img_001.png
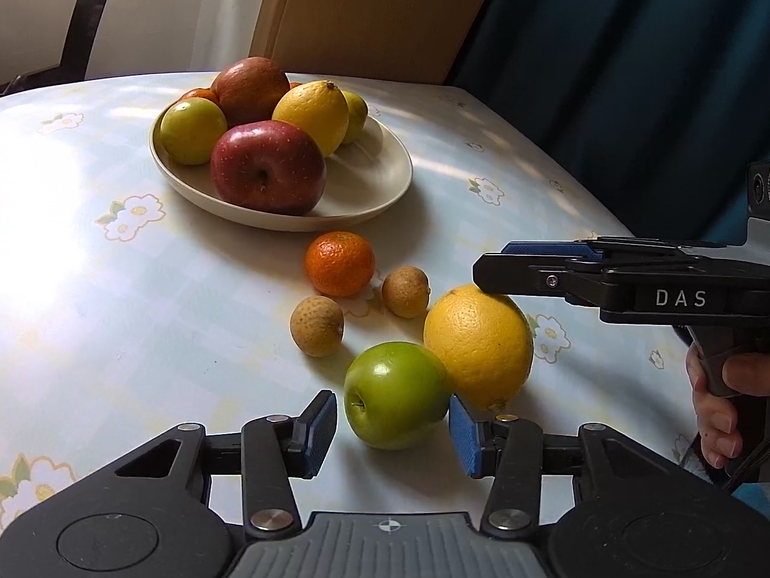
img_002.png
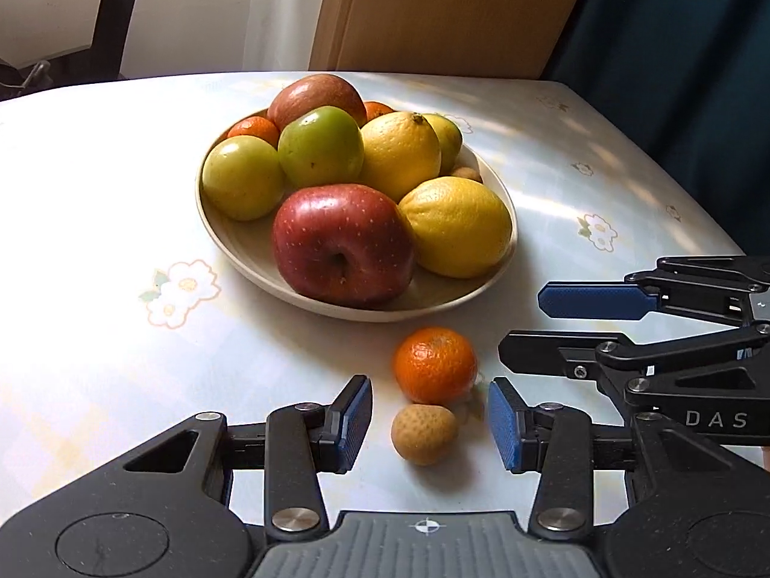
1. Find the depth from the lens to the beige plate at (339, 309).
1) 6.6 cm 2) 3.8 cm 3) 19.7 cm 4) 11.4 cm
3
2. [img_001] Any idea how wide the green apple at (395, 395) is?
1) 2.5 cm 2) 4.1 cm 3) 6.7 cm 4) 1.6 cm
2
